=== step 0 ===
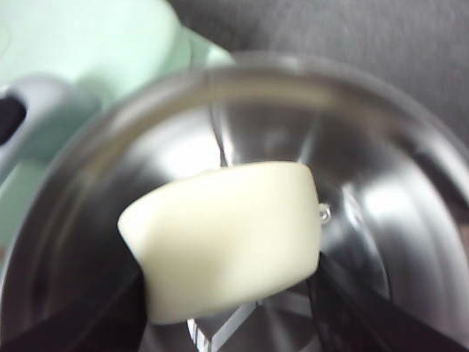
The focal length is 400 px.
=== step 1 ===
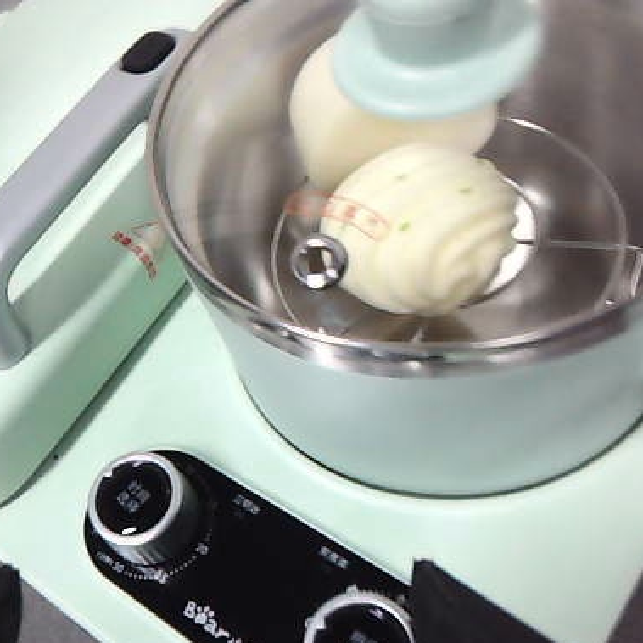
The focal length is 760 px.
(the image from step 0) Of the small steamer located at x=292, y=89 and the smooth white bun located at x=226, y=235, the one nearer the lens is the smooth white bun.
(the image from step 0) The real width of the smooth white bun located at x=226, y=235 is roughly 3.5 centimetres.
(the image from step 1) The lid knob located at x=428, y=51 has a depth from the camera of 17.6 centimetres.
